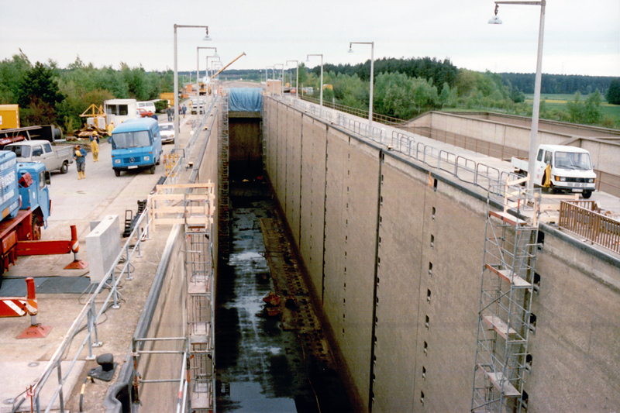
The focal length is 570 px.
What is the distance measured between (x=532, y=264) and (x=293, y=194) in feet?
105

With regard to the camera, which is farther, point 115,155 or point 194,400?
point 115,155

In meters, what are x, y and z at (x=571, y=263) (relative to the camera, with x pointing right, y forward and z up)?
(4.33, 9.42, -0.94)

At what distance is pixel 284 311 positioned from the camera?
3019cm

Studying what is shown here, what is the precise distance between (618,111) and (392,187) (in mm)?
64194

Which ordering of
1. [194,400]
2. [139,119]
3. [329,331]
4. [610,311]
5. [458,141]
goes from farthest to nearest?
[458,141]
[139,119]
[329,331]
[194,400]
[610,311]

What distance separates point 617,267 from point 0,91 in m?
71.0

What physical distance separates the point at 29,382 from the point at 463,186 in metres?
9.65

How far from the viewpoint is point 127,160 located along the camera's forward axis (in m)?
31.1

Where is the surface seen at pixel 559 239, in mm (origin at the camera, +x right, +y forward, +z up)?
(4283, 9781, -560)

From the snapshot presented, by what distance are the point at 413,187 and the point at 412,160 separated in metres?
1.47

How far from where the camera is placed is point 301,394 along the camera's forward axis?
2281 cm

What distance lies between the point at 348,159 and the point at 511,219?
14.8 m

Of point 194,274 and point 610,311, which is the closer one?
point 610,311

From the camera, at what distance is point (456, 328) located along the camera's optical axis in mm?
13352

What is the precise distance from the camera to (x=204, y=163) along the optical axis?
27.5 metres

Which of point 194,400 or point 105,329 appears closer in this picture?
point 105,329

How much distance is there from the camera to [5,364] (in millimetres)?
9367

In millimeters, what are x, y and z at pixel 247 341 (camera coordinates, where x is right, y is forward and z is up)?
(-2933, 26750, -6340)

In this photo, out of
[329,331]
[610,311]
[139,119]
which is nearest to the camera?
[610,311]

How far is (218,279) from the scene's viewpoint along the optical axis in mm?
34406

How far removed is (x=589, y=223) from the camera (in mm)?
9414

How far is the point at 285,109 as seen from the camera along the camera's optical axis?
4903 centimetres
